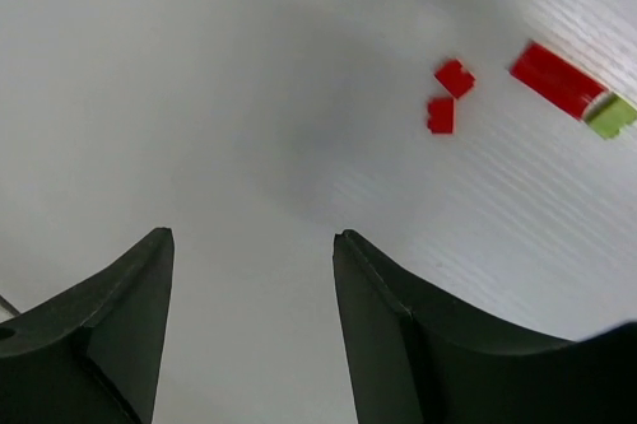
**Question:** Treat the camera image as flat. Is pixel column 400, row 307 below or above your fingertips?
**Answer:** below

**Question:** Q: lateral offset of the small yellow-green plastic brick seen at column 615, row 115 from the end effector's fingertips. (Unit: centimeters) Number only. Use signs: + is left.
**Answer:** -14.9

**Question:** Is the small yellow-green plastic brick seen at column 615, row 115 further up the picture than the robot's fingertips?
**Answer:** yes

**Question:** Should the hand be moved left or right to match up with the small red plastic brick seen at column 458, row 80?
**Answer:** right

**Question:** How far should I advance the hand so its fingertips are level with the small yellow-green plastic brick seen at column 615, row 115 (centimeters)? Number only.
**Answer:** 6.6

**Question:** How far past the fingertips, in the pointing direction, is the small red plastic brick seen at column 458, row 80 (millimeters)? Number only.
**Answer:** 93

